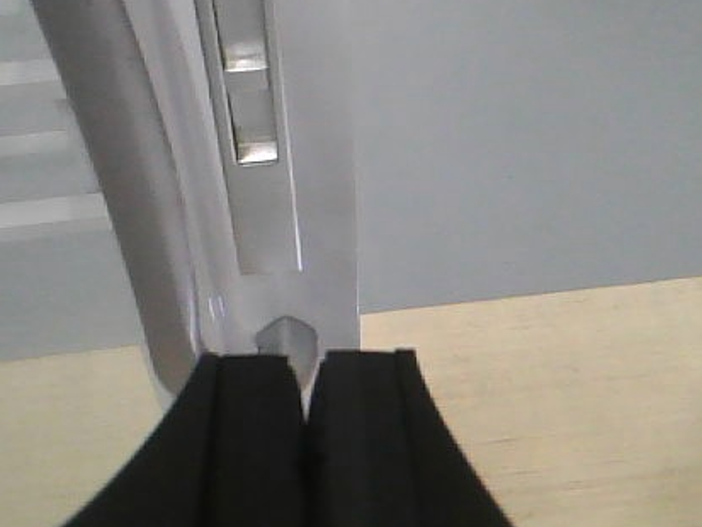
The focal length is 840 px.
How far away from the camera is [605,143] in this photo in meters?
1.625

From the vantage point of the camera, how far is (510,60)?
6.011 ft

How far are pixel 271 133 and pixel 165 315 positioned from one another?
3.63 inches

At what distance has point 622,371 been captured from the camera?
1.222m

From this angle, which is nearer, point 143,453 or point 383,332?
point 143,453

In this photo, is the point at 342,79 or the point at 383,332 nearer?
the point at 342,79

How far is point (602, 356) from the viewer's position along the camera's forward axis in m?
1.241

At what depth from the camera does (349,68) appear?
0.262m

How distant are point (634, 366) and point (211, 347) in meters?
1.002

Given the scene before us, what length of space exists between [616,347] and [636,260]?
0.741ft

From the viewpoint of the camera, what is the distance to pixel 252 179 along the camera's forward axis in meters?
0.288

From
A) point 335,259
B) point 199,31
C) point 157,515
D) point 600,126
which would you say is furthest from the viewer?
point 600,126

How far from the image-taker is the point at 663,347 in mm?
1245

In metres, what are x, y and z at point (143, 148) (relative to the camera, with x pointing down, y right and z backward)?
(-0.037, -0.067, -0.271)

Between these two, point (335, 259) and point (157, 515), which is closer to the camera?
point (157, 515)

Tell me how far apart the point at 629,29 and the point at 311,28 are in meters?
1.807

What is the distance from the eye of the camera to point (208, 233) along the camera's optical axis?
304 mm

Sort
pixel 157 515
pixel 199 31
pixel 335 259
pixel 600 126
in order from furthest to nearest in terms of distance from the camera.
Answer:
pixel 600 126 → pixel 335 259 → pixel 199 31 → pixel 157 515

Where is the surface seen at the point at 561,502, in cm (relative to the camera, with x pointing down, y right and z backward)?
(29.6, 26.3, -110.1)

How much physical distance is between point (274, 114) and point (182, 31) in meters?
0.043

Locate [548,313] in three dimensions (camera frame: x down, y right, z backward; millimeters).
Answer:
(74, 298, -1300)

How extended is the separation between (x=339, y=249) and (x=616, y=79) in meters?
1.595

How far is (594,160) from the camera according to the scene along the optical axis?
1.596m
